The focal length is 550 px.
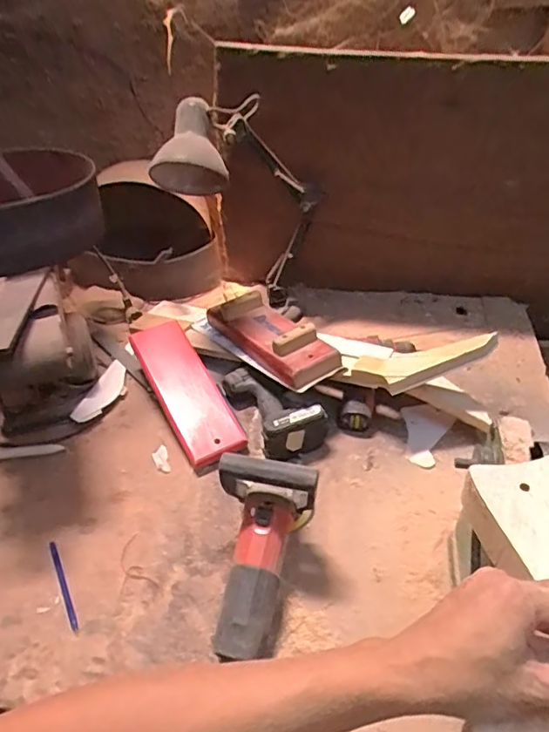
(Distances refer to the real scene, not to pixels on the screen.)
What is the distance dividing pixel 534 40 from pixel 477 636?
1108mm

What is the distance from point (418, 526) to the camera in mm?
782

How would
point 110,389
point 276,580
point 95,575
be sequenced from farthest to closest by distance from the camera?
point 110,389, point 95,575, point 276,580

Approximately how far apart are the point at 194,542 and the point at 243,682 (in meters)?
0.458

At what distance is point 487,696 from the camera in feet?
1.052

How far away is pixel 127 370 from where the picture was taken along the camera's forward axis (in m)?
0.995

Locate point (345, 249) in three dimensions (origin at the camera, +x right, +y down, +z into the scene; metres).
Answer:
(0.146, -0.239, 1.123)

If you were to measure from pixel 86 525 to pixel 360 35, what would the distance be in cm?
96.6

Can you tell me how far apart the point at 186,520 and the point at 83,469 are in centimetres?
19.5

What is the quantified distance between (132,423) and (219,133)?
0.507 m

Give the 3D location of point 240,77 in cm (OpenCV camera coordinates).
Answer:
(-5.7, -47.8, 90.7)

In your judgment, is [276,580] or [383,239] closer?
[276,580]

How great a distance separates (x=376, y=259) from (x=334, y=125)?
311 mm

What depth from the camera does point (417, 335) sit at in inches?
44.25

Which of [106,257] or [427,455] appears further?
[106,257]

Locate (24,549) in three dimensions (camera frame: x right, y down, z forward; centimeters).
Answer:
(-35.0, 25.7, 76.6)

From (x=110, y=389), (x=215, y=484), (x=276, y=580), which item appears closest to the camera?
(x=276, y=580)

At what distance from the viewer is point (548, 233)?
104.7cm

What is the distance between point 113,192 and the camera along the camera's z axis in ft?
3.575

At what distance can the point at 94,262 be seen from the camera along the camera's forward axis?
47.11 inches

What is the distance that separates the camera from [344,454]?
88.5 cm

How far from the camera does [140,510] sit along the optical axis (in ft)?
2.685
